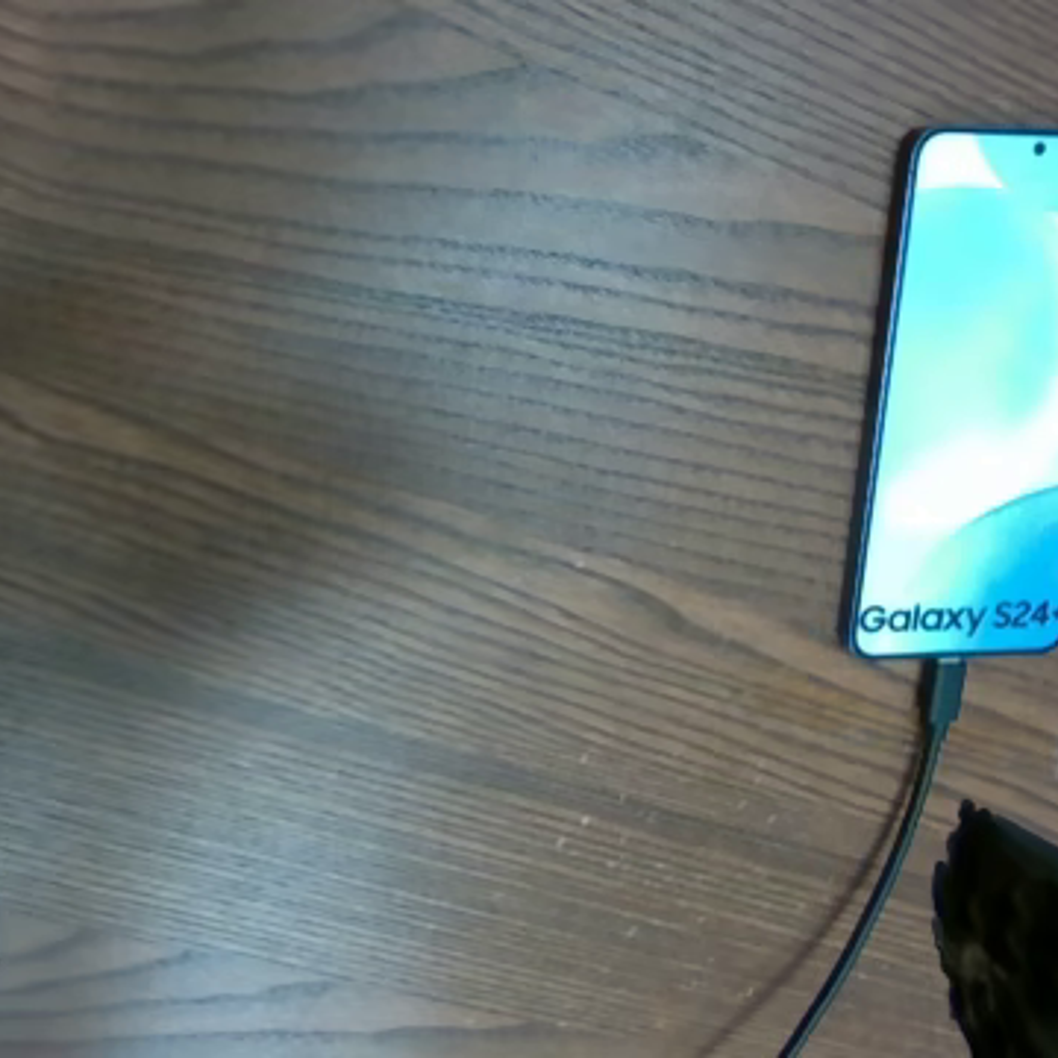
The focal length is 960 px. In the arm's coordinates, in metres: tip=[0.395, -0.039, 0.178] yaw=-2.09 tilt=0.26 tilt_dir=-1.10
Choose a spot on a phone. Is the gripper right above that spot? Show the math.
Phone: pixel (1024, 218)
Where the gripper would land: (337, 496)
Error right in the picture ≈ 0.195 m
Error up in the picture ≈ 0.079 m
Picture right, in the arm's axes = (cos(yaw), sin(yaw)) = (cos(-2.09), sin(-2.09)) = (-0.496, -0.868)
Picture up, in the arm's axes = (-sin(yaw), cos(yaw)) = (0.868, -0.496)
Move = error right × picture right + error up × picture up = 0.195 × (-0.496, -0.868) + 0.079 × (0.868, -0.496) = (-0.028, -0.208) m
Target = tip + move = (0.395, -0.039) + (-0.028, -0.208) = (0.367, -0.247) m
Length of the move = √((-0.028)² + (-0.208)²) = 0.210 m
Lined up (within 0.02 m)? 0.210 ≥ 0.02, so no
